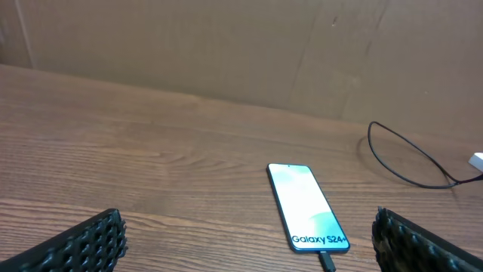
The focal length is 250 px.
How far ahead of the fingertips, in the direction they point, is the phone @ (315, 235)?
6 inches

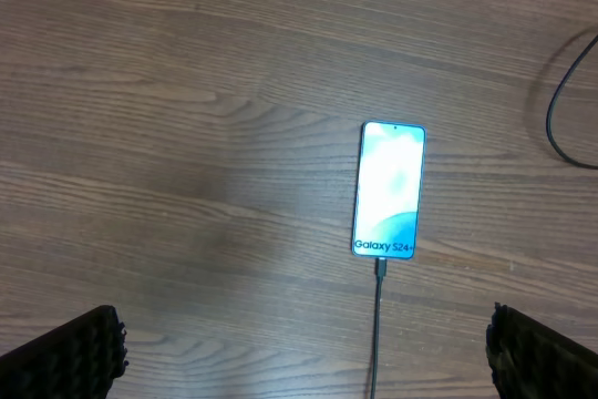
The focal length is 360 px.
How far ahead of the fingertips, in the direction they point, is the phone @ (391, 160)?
13 inches

